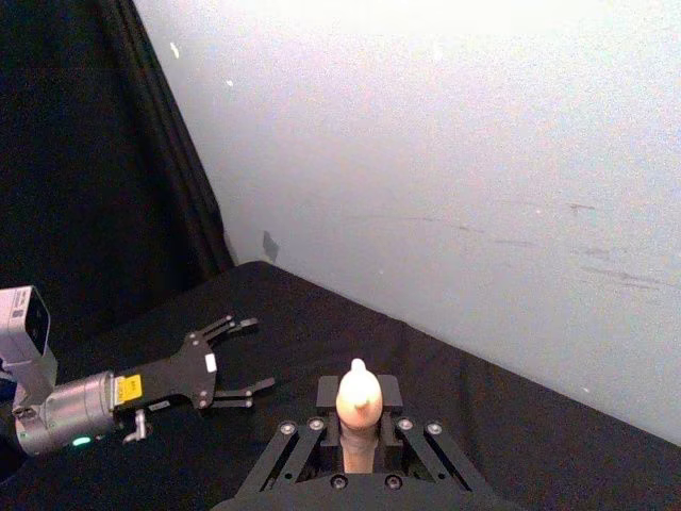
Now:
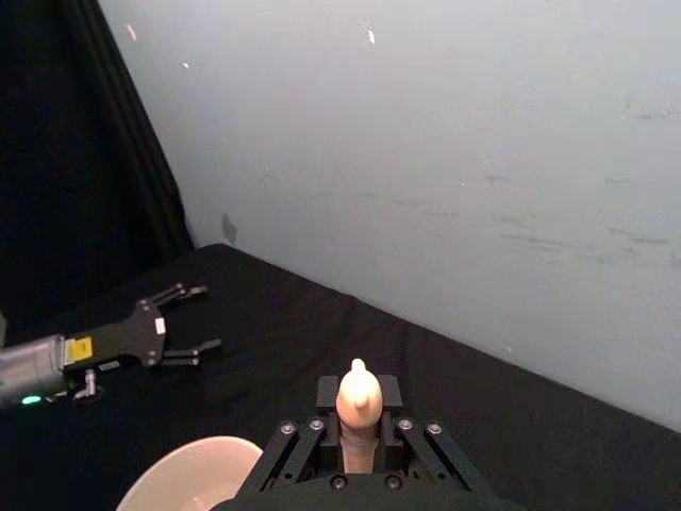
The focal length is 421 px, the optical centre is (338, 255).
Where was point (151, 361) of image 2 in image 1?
[203, 402]
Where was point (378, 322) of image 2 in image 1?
[433, 352]
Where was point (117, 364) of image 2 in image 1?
[167, 404]
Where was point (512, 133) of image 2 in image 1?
[603, 159]
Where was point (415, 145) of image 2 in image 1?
[483, 169]
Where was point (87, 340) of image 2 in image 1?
[137, 377]
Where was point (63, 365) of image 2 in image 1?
[113, 405]
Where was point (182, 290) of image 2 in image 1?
[232, 322]
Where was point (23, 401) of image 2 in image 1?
[74, 443]
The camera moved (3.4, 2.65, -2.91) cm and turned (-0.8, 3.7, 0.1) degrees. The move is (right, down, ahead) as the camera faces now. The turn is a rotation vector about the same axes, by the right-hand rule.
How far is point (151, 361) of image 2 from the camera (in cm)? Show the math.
Same point in image 1: (203, 402)
Lens distortion: small
Corrected for the turn = (203, 402) rotated by (0.8, -3.7, -0.1) degrees = (173, 399)
Parallax in y = 399 - 361 = 38 px
Pixels from centre = 399 - 255 = 144 px
Depth = (focal length · move down - pixels from centre · move ahead) / parallax = (421 · 2.65 - 144 · (-2.91)) / 38 = (1115.65 - (-419.04)) / 38 = 1534.69 / 38 = 40.4 cm
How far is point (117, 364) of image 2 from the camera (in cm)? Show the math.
Same point in image 1: (167, 404)
Lens distortion: small
Corrected for the turn = (167, 404) rotated by (0.8, -3.7, -0.1) degrees = (136, 402)
Parallax in y = 402 - 364 = 38 px
Pixels from centre = 402 - 255 = 147 px
Depth = (focal length · move down - pixels from centre · move ahead) / parallax = (421 · 2.65 - 147 · (-2.91)) / 38 = (1115.65 - (-427.77)) / 38 = 1543.42 / 38 = 40.6 cm
